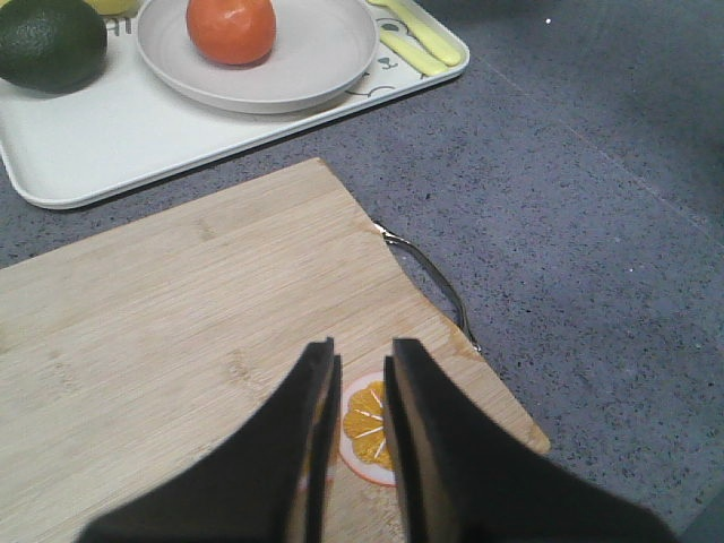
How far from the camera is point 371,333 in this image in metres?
0.314

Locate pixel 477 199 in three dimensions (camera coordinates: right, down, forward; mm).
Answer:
(85, -34, 408)

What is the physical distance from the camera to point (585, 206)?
414 millimetres

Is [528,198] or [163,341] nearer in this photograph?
[163,341]

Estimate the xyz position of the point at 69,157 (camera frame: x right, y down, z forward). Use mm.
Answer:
(-205, -62, 390)

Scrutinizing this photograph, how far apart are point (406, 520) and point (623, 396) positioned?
26.9 centimetres

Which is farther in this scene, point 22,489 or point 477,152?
point 477,152

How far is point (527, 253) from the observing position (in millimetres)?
381

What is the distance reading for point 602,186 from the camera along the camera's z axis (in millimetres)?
429

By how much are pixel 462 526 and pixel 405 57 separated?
0.482 metres

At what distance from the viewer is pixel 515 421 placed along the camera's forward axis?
29.0 centimetres

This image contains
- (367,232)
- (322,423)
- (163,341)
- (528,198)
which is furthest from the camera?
(528,198)

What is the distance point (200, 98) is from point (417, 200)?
18.0 centimetres

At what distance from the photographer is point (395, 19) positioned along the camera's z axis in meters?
0.536

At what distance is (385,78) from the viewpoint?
0.483 m

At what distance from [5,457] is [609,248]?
37.5 centimetres

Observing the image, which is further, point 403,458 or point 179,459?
point 179,459

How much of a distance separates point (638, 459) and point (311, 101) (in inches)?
12.59

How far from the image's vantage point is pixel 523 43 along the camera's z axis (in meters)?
0.544

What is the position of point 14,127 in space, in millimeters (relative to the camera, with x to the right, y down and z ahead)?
(-252, -86, 404)

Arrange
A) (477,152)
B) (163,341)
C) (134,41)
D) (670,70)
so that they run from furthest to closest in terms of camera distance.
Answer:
(670,70), (134,41), (477,152), (163,341)

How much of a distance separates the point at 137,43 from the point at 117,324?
9.52 inches

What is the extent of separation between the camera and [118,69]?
17.85 inches
